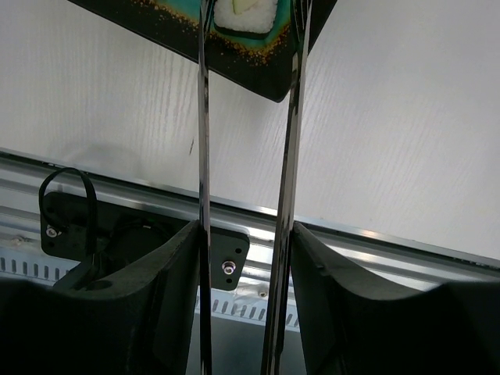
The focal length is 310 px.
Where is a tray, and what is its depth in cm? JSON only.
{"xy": [255, 64], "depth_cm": 22.4}
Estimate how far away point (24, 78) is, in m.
0.24
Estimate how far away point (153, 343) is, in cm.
7.2
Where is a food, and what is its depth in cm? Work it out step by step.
Pixel: (244, 17)
Edges: (214, 19), (274, 19)
Span in pixels = 274 − 214 = 60 px
Physical span ≈ 3.9 cm
Distance from the camera = focal length × physical span ÷ span in pixels = 310 × 3.9 ÷ 60 = 20.1 cm
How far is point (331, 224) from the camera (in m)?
0.30
